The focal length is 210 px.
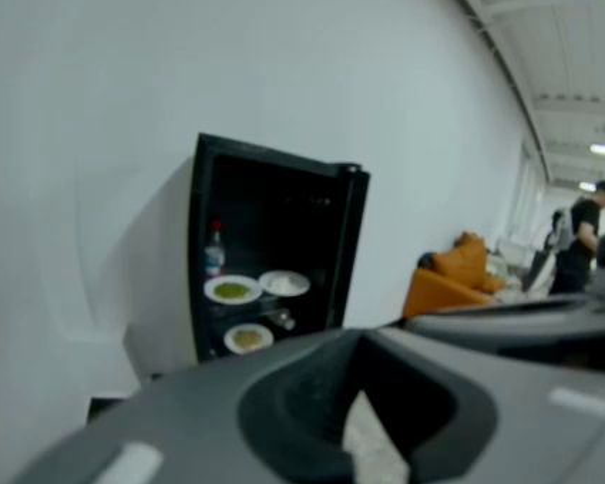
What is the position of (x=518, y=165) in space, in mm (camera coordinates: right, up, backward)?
(3027, 1079, -1948)

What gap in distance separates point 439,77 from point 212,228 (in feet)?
5.113

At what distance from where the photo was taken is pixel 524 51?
0.907 metres

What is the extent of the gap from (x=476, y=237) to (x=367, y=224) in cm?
119.6

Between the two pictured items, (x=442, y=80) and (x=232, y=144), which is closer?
(x=232, y=144)

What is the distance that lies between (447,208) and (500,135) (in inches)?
52.59

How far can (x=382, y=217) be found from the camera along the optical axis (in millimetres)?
1103

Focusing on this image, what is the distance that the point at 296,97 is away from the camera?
0.749 meters

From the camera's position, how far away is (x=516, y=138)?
1717mm

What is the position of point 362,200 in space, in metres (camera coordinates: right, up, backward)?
(0.152, 0.109, -0.533)

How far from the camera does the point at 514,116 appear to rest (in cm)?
157.8

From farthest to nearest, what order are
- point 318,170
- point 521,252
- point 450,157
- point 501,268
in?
1. point 521,252
2. point 501,268
3. point 450,157
4. point 318,170

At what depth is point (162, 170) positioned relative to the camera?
66.5cm

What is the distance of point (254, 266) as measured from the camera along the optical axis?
84.4 cm

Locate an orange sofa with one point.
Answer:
(457, 281)

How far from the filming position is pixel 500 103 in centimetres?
136.0

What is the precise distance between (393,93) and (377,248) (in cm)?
86.6

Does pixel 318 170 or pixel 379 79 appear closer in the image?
pixel 318 170
